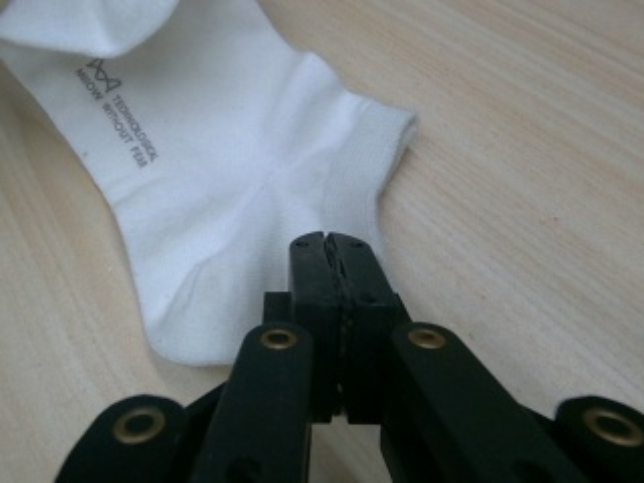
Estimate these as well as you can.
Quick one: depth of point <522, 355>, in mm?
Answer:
108 mm
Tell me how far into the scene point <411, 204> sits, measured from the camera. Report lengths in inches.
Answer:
5.0 in
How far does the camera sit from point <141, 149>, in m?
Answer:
0.126 m
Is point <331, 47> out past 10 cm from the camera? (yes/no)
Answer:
yes
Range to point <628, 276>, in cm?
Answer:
11.6 cm
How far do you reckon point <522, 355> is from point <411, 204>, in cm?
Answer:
4.8 cm
